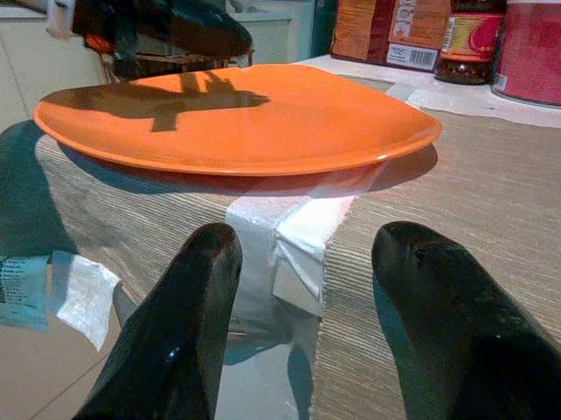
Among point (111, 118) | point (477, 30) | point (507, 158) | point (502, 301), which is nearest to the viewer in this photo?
point (502, 301)

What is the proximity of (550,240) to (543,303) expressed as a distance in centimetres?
4.0

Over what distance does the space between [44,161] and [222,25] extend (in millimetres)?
130

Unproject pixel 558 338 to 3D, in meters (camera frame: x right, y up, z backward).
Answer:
(0.073, -0.034, -0.093)

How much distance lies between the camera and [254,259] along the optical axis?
143mm

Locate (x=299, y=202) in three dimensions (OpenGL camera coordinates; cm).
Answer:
(0.8, 0.2, -14.9)

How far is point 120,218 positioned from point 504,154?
0.220 metres

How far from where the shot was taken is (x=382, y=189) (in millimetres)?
162

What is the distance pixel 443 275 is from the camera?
7.2 cm

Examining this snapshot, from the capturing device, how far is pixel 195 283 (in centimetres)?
7.0

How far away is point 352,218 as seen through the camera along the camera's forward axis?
0.459 ft

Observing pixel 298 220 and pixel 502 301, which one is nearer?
pixel 502 301

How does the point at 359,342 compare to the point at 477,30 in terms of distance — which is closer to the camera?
the point at 359,342

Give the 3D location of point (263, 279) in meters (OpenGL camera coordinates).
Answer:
(-0.007, -0.030, -0.146)

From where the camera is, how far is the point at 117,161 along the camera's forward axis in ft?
0.496

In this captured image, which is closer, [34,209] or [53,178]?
[53,178]

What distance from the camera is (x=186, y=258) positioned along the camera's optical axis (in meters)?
0.079

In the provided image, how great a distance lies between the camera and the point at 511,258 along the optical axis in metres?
0.121

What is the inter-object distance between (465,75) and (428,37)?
8.6 cm

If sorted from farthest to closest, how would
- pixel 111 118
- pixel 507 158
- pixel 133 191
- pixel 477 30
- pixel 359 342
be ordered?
pixel 477 30, pixel 111 118, pixel 507 158, pixel 133 191, pixel 359 342

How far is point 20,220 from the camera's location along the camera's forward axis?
24.6 cm

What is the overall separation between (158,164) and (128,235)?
0.185 feet

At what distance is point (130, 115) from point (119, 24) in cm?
5.8
